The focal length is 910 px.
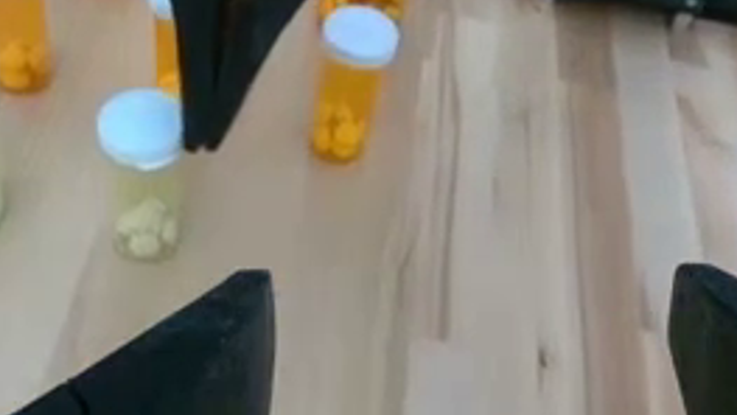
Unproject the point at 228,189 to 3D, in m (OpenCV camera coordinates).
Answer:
(-0.052, -0.007, 0.340)

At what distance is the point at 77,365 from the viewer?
0.29m

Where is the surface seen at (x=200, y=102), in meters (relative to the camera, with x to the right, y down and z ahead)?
(-0.049, -0.031, 0.263)

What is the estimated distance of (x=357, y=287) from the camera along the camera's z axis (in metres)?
0.32

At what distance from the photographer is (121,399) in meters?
0.07

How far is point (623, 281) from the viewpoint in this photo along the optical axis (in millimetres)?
532

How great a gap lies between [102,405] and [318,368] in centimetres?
23.3

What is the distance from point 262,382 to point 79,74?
293mm

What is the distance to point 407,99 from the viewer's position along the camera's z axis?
15.16 inches

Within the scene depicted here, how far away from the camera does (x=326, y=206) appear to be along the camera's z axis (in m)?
0.34

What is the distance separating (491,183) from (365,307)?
0.853 ft

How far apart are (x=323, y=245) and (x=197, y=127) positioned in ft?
0.27

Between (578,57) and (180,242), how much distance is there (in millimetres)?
411

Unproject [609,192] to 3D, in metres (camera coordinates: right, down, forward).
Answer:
(0.153, -0.010, 0.573)

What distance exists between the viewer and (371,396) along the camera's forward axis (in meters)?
0.30

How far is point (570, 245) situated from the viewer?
54.2cm

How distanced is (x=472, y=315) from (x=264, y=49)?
28.2 centimetres

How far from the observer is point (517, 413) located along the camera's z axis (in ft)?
1.54
